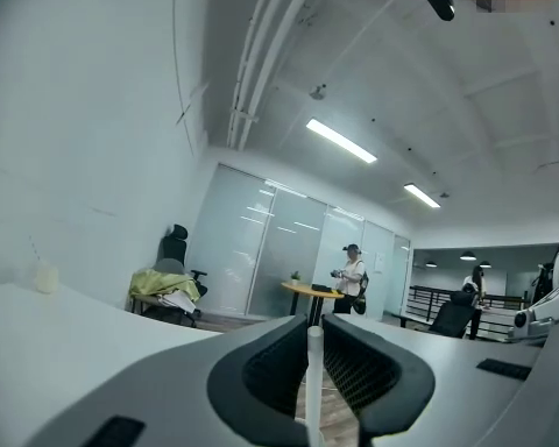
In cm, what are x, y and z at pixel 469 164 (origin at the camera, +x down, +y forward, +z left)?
(-123.4, 214.6, -363.5)

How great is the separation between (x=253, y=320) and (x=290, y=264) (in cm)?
103.8

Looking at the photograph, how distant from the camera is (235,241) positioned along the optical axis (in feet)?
8.548

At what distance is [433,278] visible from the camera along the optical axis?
4.814 metres

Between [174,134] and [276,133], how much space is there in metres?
2.026

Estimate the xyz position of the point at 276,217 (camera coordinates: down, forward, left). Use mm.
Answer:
(-104, 2841, 49)

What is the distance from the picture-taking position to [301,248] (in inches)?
113.89

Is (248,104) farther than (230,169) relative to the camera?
No

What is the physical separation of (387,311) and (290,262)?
9.324 ft

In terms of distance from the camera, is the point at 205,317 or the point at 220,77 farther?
the point at 205,317

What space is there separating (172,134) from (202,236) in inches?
57.14

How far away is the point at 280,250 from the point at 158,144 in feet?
6.895

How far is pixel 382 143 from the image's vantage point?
2597 millimetres

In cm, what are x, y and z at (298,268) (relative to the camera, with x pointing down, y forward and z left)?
(74.0, 282.3, -30.5)

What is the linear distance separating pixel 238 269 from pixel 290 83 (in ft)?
8.970

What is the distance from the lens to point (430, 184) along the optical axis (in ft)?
9.911

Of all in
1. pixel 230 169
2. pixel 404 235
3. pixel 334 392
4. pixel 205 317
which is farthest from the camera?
pixel 404 235

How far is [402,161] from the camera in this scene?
2.778 metres

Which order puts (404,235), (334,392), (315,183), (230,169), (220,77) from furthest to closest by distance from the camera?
(404,235) → (315,183) → (230,169) → (220,77) → (334,392)

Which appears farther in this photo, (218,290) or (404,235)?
(404,235)

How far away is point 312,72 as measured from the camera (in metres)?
1.977

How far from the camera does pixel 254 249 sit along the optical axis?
266.6cm

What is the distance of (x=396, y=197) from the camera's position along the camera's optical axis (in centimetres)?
385.5
